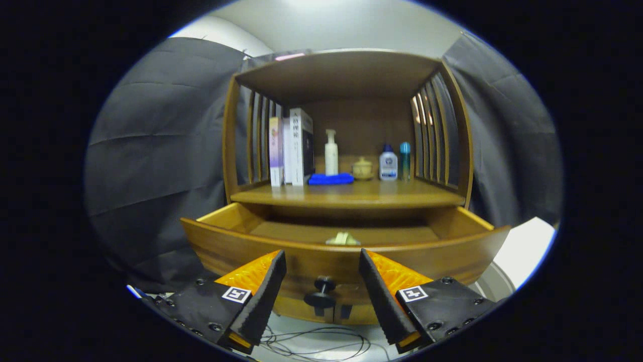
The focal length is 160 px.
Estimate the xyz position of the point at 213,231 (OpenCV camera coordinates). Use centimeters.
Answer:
(-16.3, 7.3, 19.4)

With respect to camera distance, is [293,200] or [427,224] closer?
[293,200]

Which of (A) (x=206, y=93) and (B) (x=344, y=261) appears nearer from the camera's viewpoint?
(B) (x=344, y=261)

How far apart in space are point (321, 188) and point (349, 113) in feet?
1.28

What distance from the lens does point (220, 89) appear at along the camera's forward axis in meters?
0.73

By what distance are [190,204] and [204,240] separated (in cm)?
70.5

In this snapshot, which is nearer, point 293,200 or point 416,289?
point 416,289

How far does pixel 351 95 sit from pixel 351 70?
20.7cm

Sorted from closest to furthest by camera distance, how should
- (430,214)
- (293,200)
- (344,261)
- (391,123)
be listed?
(344,261) → (293,200) → (430,214) → (391,123)

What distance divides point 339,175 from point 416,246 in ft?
1.22

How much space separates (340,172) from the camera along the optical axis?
2.130 feet

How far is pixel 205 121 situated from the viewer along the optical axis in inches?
28.11

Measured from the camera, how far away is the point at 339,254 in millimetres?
161

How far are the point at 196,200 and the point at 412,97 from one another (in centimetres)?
117.5

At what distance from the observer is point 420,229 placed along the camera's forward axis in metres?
0.38

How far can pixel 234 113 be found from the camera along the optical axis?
34.0 cm

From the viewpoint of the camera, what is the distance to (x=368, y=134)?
0.59m

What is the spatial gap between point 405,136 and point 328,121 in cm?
31.4

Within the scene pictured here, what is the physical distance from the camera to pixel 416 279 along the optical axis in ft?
0.28

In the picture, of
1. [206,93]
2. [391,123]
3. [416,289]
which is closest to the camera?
[416,289]

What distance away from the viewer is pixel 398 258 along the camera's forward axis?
157mm

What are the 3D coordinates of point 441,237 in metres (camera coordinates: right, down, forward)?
(0.279, 0.134, 0.301)

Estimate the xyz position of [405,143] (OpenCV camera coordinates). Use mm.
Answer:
(317, -200, 566)
